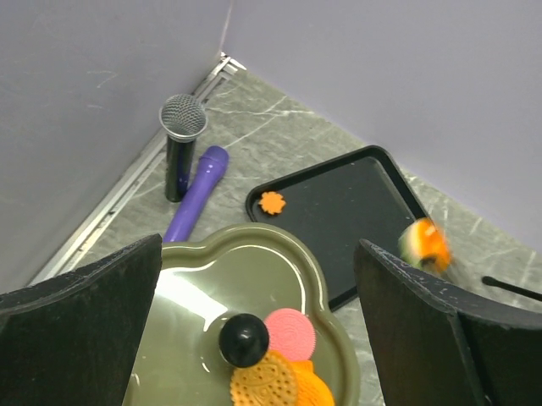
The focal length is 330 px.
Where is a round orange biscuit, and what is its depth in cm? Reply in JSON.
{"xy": [268, 382], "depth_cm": 22.5}
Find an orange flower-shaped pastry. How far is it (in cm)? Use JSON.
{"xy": [272, 203], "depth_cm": 57.8}
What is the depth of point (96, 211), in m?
0.52
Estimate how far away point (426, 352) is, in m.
0.08
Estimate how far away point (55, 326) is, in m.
0.08
